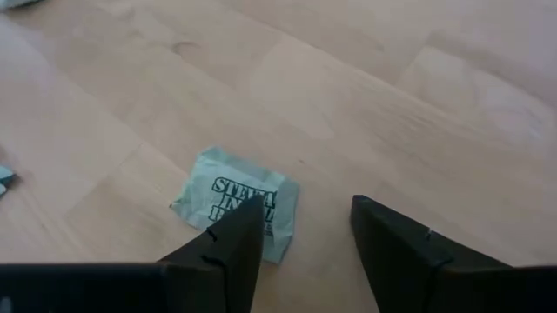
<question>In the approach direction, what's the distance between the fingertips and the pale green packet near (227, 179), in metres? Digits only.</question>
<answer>0.015</answer>
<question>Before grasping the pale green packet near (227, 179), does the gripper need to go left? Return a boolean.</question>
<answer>true</answer>
